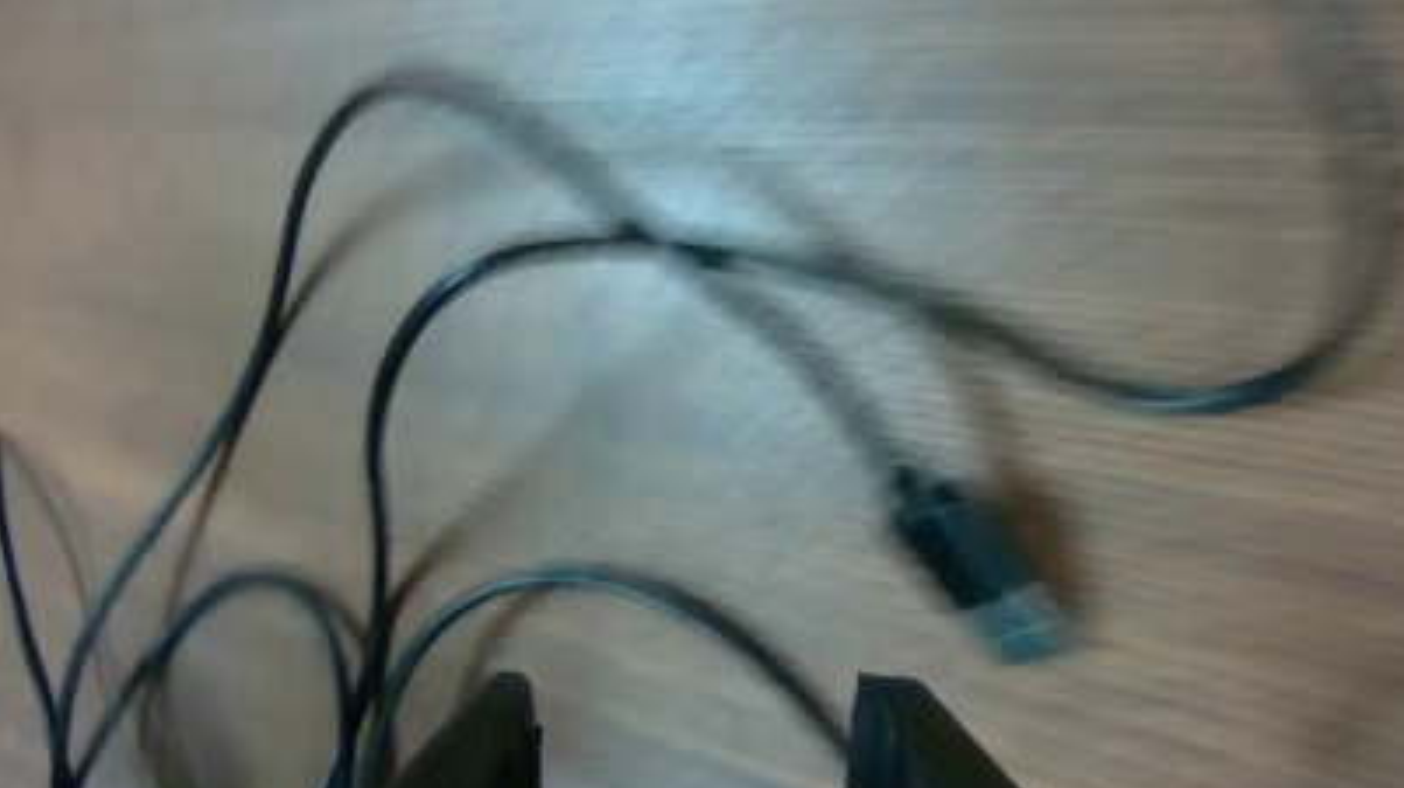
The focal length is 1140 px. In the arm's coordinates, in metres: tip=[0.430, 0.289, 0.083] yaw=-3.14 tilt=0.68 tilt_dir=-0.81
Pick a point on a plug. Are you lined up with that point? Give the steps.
Plug: at (950, 530)
Where the gripper would land if lowered vertically: (992, 569)
Gap right in the picture ≈ -0.006 m
Gap up in the picture ≈ 0.005 m
Picture right, in the arm's axes = (cos(yaw), sin(yaw)) = (cos(-3.14), sin(-3.14)) = (-1.000, -0.002)
Picture up, in the arm's axes = (-sin(yaw), cos(yaw)) = (0.002, -1.000)
Move = gap right · picture right + gap up · picture up = -0.006 · (-1.000, -0.002) + 0.005 · (0.002, -1.000) = (0.006, -0.005) m
Goal = tip + move = (0.430, 0.289) + (0.006, -0.005) = (0.436, 0.284) m
Distance to move = √(0.006² + (-0.005)²) = 0.008 m
Lined up (within 0.02 m)? 0.008 < 0.02, so yes
